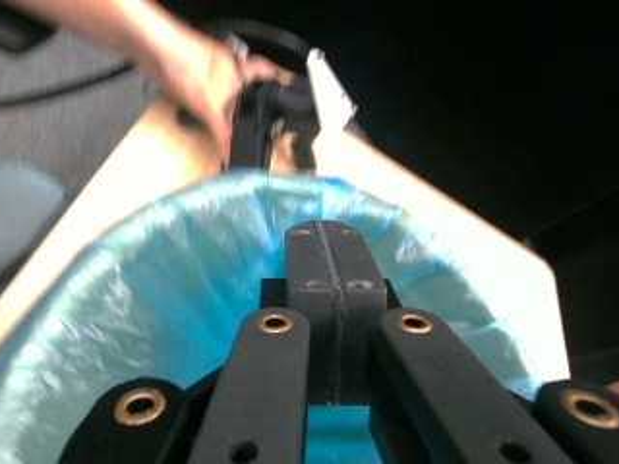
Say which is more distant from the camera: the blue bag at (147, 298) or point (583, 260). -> Point (583, 260)
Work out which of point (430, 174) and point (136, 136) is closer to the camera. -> Point (136, 136)
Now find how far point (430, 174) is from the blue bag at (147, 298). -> 138.8 centimetres
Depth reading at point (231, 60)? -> 38.7 centimetres
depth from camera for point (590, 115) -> 114.6 centimetres
